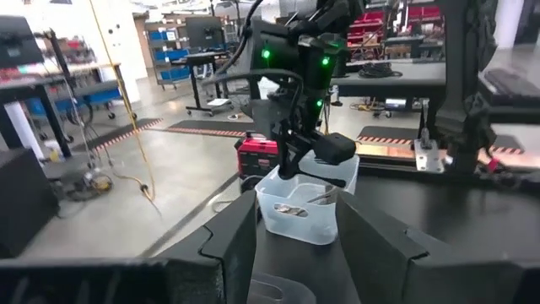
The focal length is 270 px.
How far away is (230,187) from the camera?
226.5cm

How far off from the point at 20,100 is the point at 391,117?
3874mm

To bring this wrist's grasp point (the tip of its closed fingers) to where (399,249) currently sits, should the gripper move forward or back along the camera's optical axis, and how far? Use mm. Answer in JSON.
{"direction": "back", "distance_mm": 48}

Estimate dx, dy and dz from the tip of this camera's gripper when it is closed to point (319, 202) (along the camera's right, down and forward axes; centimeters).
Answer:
(7.9, 7.2, 41.2)

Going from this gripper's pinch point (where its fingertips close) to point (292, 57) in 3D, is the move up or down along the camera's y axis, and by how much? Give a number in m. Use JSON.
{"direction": "up", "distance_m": 0.148}

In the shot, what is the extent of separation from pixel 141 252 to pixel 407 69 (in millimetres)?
1704

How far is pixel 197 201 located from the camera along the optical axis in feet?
6.955

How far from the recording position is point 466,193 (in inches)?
20.21

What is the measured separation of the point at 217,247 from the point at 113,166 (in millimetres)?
3272

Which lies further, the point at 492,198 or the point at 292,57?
the point at 492,198

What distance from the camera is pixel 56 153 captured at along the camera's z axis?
2.865 meters

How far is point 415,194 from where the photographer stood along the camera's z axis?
526mm

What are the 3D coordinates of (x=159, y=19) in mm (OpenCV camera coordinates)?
(-2107, -2502, 5033)

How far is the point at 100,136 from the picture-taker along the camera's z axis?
375.0 cm

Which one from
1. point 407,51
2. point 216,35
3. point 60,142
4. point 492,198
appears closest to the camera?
point 492,198

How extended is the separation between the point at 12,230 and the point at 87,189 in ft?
2.547

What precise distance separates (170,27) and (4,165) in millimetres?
4205

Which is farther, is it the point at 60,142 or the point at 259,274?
the point at 60,142

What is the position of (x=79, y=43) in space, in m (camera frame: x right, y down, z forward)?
(-3.174, -1.828, 4.447)

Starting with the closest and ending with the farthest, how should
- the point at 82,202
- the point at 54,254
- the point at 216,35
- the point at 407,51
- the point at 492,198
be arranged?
the point at 492,198 < the point at 54,254 < the point at 82,202 < the point at 407,51 < the point at 216,35

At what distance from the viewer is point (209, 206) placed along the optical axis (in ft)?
6.692

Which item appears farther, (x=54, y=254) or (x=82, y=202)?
(x=82, y=202)

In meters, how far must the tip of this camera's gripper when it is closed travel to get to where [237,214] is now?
0.034

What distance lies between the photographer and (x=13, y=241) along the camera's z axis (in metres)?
1.666

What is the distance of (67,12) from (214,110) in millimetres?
2749

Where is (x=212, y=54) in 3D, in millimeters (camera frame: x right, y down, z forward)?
(-898, -1491, 4060)

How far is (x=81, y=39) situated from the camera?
174.94 inches
